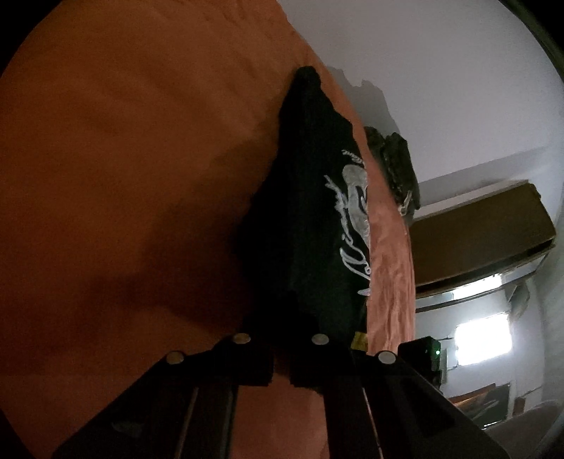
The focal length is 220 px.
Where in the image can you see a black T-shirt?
(307, 219)

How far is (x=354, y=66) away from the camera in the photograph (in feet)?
2.627

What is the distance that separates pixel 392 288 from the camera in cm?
56.2

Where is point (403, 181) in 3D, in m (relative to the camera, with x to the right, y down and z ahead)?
(0.574, -0.270, 0.895)

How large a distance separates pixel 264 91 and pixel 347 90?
93.7cm

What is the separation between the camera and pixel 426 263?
131.6cm

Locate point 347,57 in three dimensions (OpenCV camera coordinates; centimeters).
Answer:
(32.7, -90.3, 76.7)

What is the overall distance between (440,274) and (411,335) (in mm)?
797

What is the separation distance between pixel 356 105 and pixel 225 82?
105.9 centimetres

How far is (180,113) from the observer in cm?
15.5

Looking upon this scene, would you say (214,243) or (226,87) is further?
(226,87)

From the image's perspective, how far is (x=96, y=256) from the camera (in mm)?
90

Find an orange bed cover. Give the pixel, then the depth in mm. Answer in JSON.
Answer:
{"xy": [123, 177], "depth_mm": 110}

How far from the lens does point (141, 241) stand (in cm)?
11.6

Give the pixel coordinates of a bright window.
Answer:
(483,339)

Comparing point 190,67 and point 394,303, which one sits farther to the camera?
point 394,303

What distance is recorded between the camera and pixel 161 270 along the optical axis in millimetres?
125

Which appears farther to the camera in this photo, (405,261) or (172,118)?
(405,261)

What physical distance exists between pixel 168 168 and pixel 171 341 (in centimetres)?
12.2

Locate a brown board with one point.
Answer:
[476,240]

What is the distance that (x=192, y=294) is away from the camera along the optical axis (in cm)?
13.9
